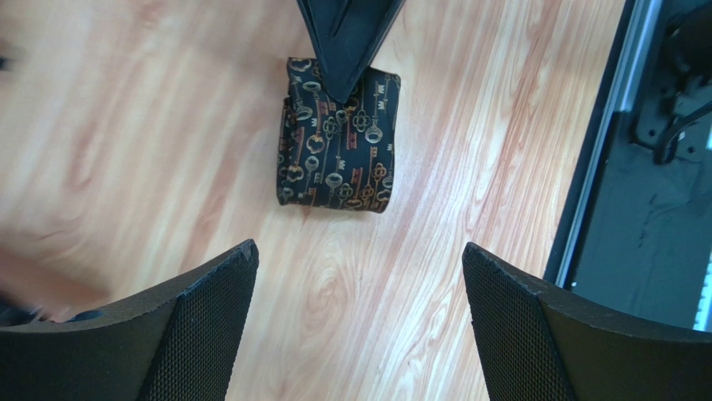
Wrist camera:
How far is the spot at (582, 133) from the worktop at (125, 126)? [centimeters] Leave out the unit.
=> 36.7
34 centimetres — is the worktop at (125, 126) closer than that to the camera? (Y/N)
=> Y.
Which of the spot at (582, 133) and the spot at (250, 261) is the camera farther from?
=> spot at (582, 133)
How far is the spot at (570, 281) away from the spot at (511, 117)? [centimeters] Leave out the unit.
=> 14.7
